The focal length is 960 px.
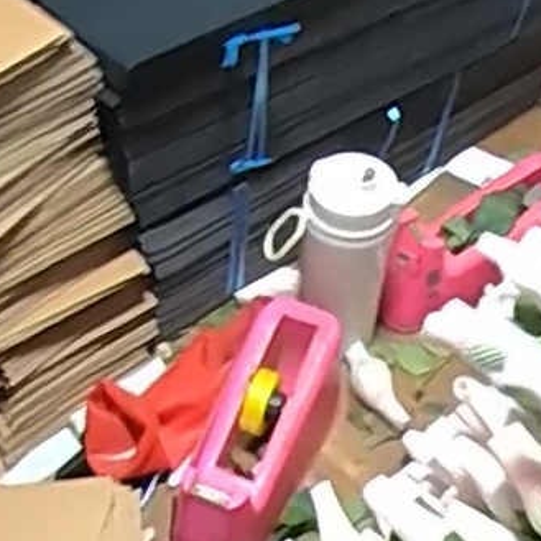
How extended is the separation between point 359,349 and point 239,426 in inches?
5.74

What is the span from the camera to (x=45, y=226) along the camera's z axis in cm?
68.6

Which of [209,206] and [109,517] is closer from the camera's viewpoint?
[109,517]

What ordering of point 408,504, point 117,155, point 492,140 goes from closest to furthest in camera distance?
point 408,504, point 117,155, point 492,140

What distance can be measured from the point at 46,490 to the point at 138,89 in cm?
30.2

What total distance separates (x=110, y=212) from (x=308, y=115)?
0.604ft

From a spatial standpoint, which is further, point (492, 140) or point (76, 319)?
point (492, 140)

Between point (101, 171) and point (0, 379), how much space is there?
18.0 cm

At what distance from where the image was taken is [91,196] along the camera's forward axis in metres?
0.703

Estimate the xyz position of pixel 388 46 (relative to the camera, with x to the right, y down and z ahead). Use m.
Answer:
(0.098, -0.184, 0.788)

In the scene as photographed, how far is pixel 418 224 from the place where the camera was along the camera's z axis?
0.832 meters

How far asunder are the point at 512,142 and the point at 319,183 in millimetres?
415

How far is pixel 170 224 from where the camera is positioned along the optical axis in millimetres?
761

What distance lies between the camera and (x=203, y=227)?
78.9cm

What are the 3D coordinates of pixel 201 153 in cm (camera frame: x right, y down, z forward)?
(-5.3, -8.9, 73.5)

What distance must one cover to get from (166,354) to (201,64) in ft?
0.906

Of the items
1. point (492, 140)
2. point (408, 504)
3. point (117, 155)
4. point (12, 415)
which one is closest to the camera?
point (408, 504)

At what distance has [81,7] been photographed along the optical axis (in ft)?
2.373

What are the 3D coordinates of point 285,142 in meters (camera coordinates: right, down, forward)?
(0.012, -0.105, 0.785)

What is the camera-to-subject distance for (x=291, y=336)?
0.745m

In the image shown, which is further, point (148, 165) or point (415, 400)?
point (415, 400)

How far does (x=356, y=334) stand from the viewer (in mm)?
828

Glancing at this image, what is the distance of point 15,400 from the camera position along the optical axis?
2.488ft
